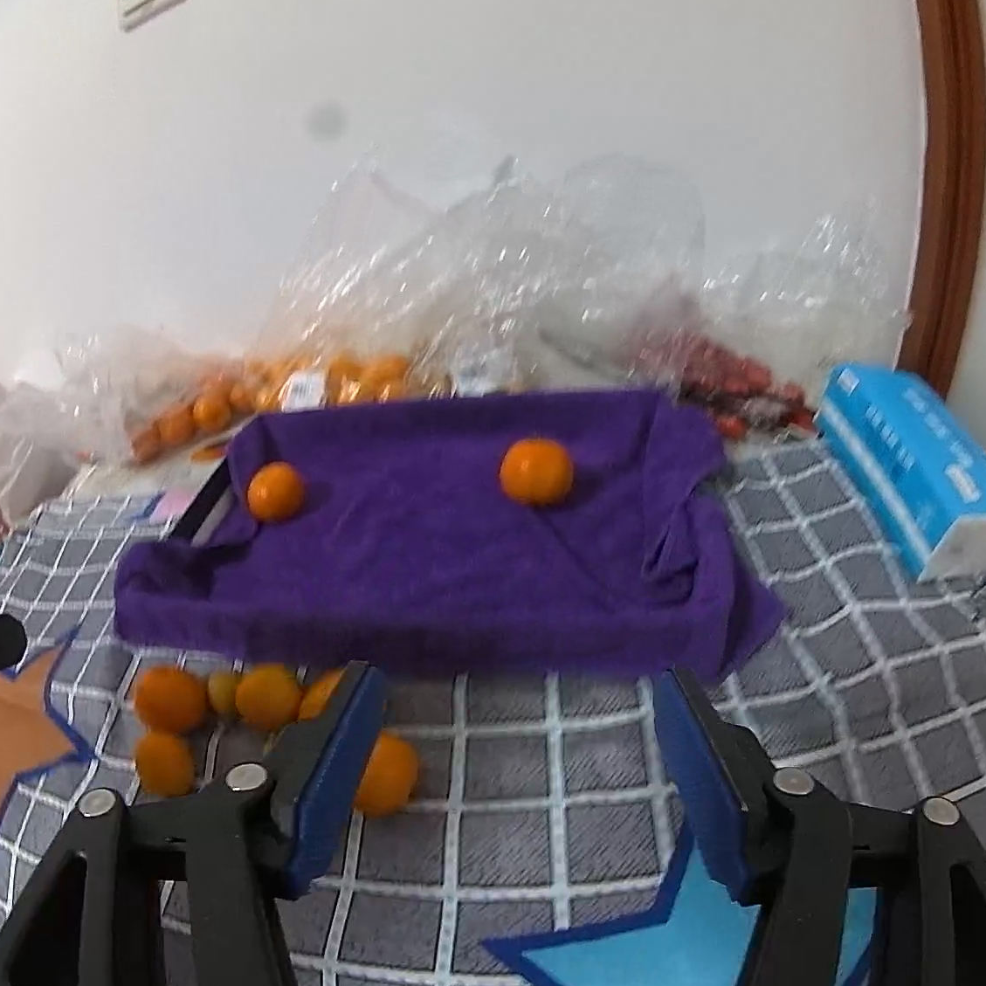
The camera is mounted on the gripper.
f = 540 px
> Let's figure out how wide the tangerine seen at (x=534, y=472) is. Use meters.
0.043 m
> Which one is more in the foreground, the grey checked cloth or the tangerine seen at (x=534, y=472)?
The grey checked cloth
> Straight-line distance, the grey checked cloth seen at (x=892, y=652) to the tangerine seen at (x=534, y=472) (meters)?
0.219 m
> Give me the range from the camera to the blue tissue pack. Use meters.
0.222 m
